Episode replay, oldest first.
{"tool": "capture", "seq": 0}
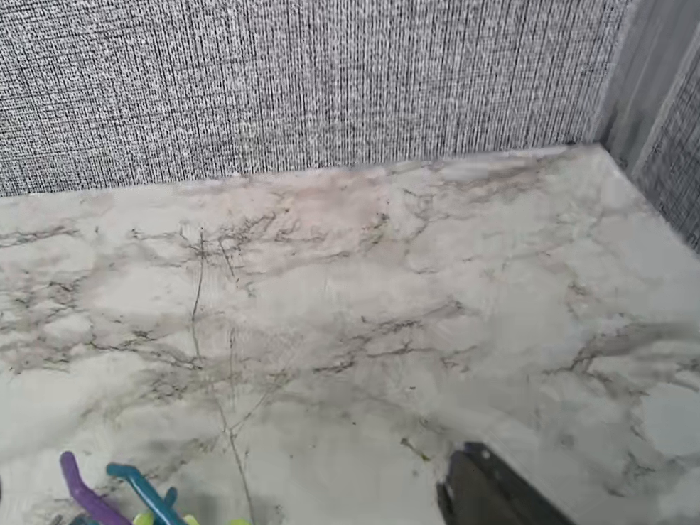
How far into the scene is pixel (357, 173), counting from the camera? 0.525m
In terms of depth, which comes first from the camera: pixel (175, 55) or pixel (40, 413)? pixel (40, 413)
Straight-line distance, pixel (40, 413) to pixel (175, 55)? 0.322m
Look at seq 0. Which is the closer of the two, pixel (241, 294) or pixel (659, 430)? pixel (659, 430)
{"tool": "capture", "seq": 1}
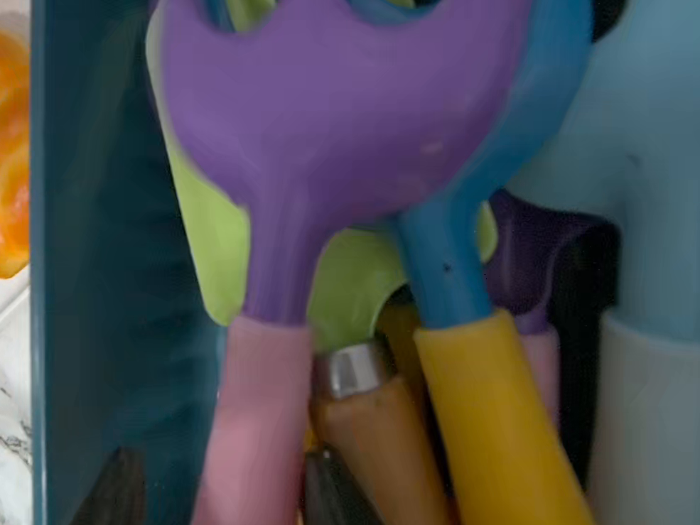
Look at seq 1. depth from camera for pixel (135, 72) 0.104m
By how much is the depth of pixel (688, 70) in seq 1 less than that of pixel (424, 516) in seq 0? 0.230m
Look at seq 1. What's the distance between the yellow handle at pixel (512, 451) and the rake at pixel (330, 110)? 0.060m
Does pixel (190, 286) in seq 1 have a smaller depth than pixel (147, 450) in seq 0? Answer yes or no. yes
